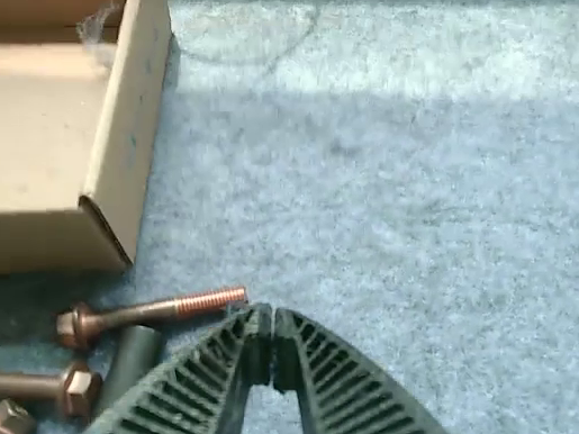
From the viewpoint of this photo, the point at (55, 365) is 20.6 centimetres away.
The depth of the point at (509, 124) is 25.9 centimetres.
The range from the camera to the point at (177, 243) is 23.1 centimetres.
When the point at (289, 2) and the point at (12, 132) are compared by distance to the camera, the closer is the point at (12, 132).
Relative to the camera, the point at (345, 157) sits at a depth of 25.0 centimetres.
